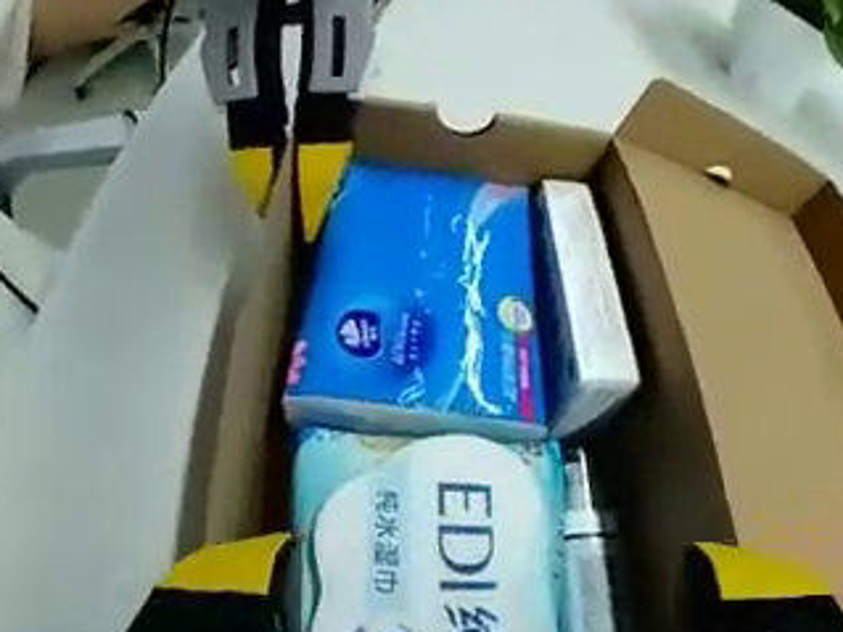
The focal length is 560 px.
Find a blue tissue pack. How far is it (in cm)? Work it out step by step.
Pixel: (418, 329)
Edge pixels: (310, 291), (536, 318)
Apparent span = sqrt((536 - 310)**2 + (318 - 291)**2) = 228 px
Actual span ~ 9.1 cm
Distance from the camera = focal length * actual span / apparent span = 560 * 9.1 / 228 = 22.4 cm
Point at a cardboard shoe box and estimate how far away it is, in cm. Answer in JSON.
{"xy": [788, 432], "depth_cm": 19.3}
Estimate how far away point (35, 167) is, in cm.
40.7
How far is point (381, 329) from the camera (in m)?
0.20
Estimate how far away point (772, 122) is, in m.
0.58
